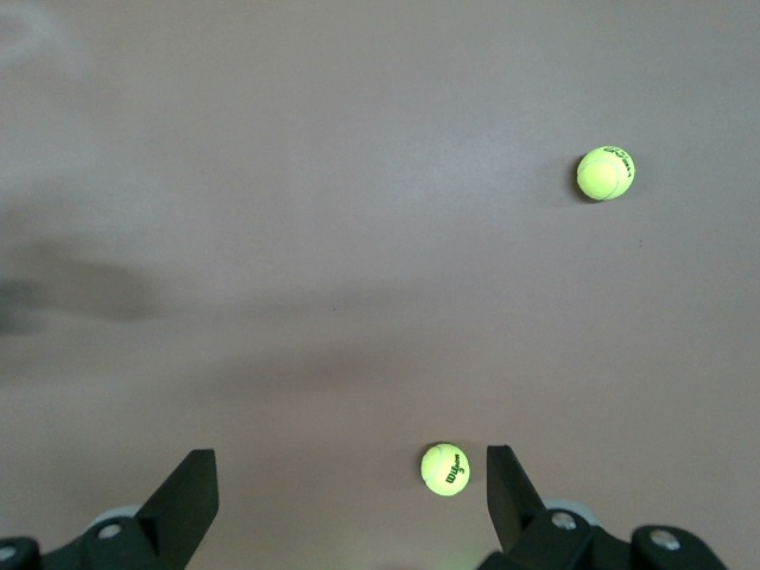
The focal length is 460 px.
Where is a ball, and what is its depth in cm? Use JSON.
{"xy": [606, 169], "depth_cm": 56.2}
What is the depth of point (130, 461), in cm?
70.3
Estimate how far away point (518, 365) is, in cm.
65.8
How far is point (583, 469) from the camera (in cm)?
67.6
